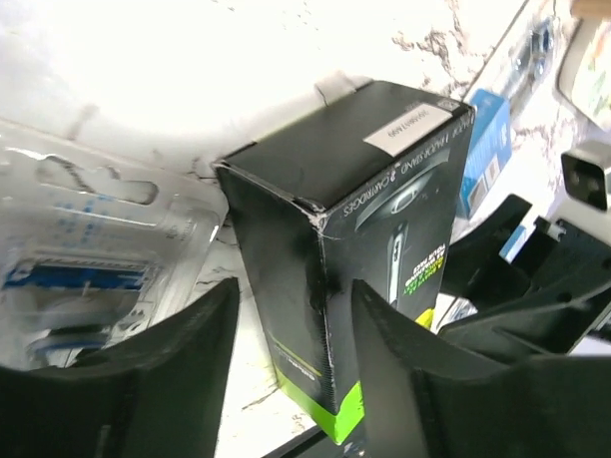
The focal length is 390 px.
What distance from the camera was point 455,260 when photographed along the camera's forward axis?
12.68 inches

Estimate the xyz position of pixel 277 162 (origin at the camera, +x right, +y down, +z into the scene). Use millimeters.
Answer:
(-10, -24, 142)

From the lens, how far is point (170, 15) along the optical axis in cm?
11.6

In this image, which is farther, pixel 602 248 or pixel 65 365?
pixel 602 248

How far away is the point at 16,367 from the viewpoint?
0.127 m

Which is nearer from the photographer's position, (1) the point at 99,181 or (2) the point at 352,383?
(1) the point at 99,181

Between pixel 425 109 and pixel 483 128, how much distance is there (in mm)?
130

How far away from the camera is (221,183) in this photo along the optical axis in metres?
0.152

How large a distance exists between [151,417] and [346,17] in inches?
6.41

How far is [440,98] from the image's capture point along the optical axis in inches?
6.69

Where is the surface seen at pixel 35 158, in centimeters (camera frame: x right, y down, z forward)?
(-7.4, -1.9, 10.7)

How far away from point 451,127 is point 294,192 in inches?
2.87

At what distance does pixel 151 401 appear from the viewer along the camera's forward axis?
0.218ft

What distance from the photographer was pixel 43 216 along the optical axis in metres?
0.114

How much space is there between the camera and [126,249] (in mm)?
138

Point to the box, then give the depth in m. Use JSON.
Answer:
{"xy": [338, 214], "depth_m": 0.124}

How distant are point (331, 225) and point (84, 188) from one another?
7.7cm
